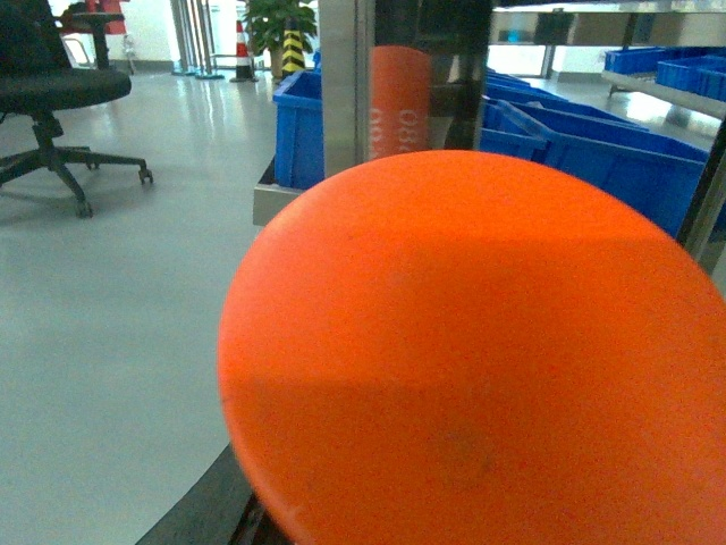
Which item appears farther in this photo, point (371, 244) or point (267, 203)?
point (267, 203)

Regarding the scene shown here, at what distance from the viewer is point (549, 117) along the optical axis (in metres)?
1.110

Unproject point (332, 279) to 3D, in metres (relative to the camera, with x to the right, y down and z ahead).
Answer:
(-0.006, 0.000, 0.065)

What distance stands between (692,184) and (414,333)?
102.1cm

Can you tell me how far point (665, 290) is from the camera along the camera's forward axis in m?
0.065

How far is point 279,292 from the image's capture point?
0.065m

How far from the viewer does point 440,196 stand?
7.4 centimetres

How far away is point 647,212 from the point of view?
903 mm

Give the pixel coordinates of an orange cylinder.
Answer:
(401, 102)

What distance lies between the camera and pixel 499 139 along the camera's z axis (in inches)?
31.60

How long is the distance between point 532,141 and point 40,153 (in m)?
1.776

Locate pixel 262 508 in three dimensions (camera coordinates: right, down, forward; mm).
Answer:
(-16, 33, 66)

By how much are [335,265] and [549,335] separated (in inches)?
1.22

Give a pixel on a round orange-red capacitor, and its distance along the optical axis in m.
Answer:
(478, 353), 0.059 m

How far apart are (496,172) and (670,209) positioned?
3.312 feet

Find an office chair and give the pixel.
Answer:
[57, 102]

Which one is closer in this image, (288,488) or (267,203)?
(288,488)

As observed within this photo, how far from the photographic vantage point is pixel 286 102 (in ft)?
2.471

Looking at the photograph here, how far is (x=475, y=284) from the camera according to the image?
0.209 feet

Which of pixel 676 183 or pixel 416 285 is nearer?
pixel 416 285
